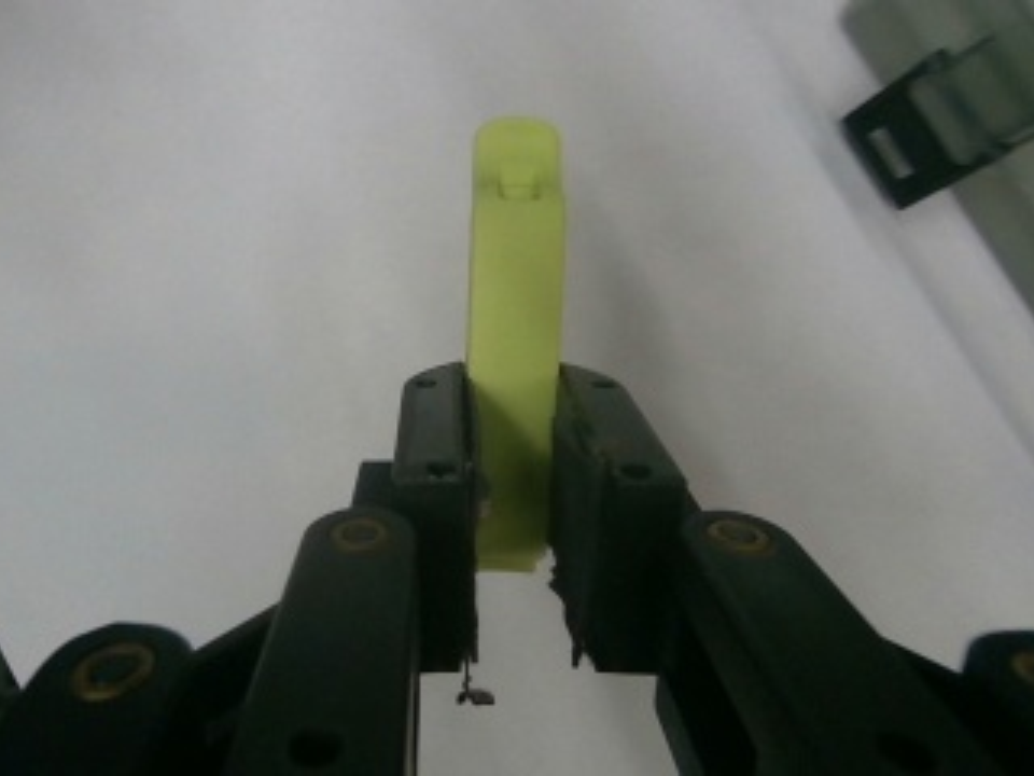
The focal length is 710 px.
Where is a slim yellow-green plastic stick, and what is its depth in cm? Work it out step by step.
Location: (518, 169)
Opposite edges: (506, 567), (522, 121)
Size in pixels = √((522 - 506)² + (567 - 121)²) = 446 px
Physical size ≈ 5.5 cm
Depth = focal length × physical size / size in pixels = 710 × 5.5 / 446 = 8.8 cm
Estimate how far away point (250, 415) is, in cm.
17.6
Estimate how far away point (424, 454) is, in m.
0.077
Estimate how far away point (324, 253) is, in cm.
17.8
